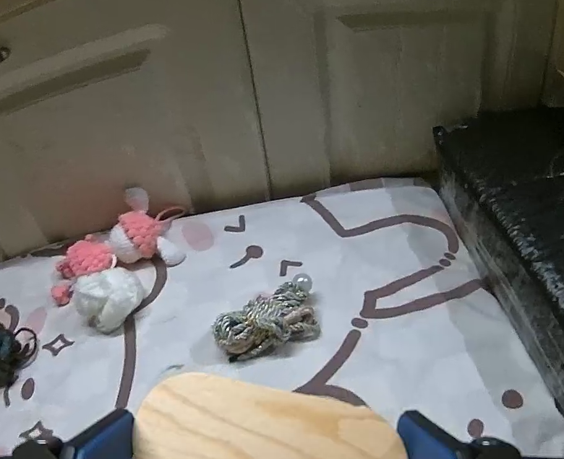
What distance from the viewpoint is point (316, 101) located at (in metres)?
0.461

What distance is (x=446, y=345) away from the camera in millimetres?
365

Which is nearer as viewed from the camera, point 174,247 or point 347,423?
point 347,423

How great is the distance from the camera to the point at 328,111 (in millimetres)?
471

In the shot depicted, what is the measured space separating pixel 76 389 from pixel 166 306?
11.9cm

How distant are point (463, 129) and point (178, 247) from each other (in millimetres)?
333

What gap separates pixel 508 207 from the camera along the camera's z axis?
14.90 inches

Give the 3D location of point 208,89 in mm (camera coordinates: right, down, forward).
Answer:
(-70, -138, 432)

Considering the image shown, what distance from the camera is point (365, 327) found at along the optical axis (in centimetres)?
38.9

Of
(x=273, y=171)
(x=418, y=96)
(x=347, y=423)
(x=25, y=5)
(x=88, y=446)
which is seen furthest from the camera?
(x=273, y=171)

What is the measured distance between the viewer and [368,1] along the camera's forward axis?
15.46 inches

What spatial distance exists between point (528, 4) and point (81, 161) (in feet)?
1.661

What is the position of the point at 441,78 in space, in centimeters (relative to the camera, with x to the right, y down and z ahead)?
(17.0, -16.7, 45.9)

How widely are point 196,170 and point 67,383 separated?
25.8 cm

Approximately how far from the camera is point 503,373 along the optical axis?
0.340 metres

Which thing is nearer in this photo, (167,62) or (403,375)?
(403,375)

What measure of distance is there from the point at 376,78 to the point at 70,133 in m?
0.314

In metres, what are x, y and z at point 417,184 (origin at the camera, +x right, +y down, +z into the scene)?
(0.158, -0.055, 0.524)

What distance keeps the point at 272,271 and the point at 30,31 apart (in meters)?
0.331

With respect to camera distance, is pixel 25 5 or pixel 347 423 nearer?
pixel 347 423

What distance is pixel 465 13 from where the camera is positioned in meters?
0.409

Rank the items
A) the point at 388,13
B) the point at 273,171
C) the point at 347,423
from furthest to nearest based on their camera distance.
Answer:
the point at 273,171, the point at 388,13, the point at 347,423

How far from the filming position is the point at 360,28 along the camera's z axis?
412 millimetres
